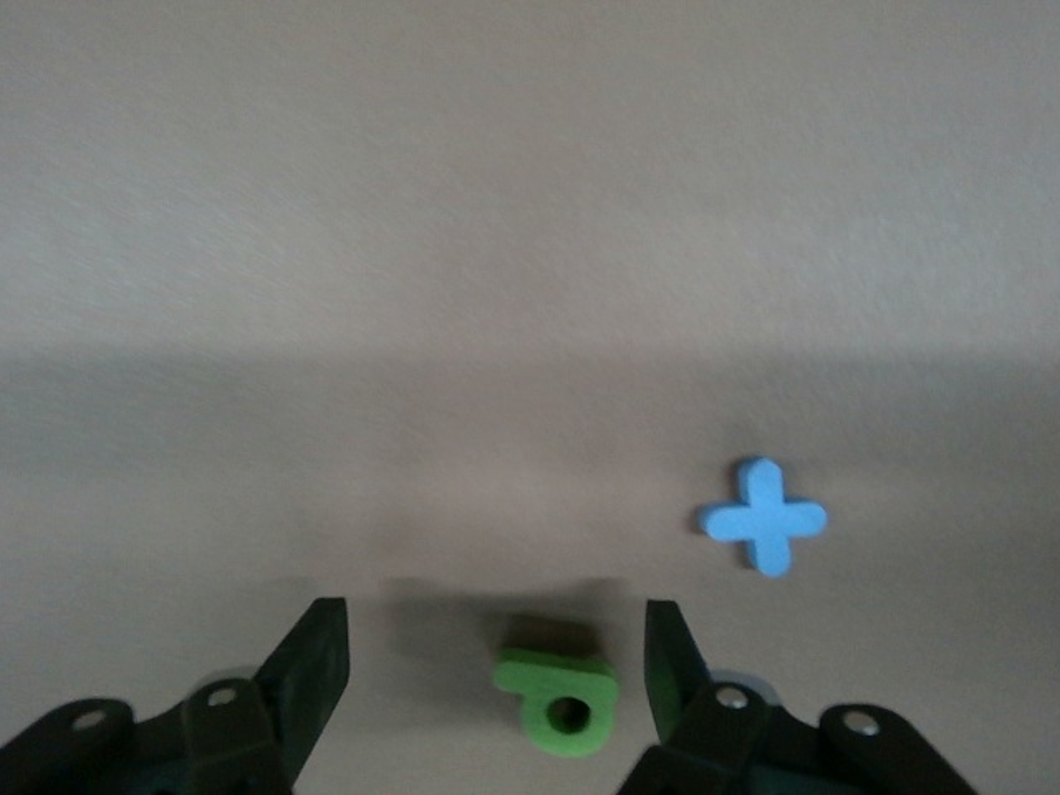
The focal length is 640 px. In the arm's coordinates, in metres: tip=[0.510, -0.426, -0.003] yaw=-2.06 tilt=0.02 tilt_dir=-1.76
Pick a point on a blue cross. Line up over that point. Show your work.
Blue cross: pixel (759, 520)
Going straight down, the gripper lands at: (495, 639)
Error right in the image ≈ 0.066 m
Error up in the image ≈ 0.033 m
Image right, in the arm's axes = (cos(yaw), sin(yaw)) = (cos(-2.06), sin(-2.06)) = (-0.470, -0.883)
Image up, in the arm's axes = (-sin(yaw), cos(yaw)) = (0.883, -0.470)
Move = error right * image right + error up * image up = 0.066 * (-0.470, -0.883) + 0.033 * (0.883, -0.470) = (-0.002, -0.074) m
Goal = tip + move = (0.510, -0.426) + (-0.002, -0.074) = (0.508, -0.500) m
Distance to move = sqrt((-0.002)^2 + (-0.074)^2) = 0.074 m
Already lined up (within 0.02 m)? 0.074 >= 0.02, so no
